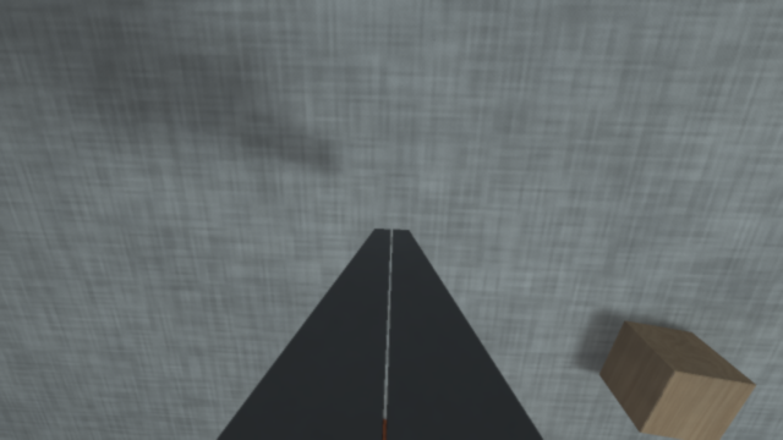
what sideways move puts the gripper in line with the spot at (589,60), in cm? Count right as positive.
+10.5

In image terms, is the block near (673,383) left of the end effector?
no

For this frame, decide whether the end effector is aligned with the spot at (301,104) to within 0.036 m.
no

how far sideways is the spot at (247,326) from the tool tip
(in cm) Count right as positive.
-10.6

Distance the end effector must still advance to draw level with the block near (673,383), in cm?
2.4

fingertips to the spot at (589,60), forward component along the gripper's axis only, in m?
0.071

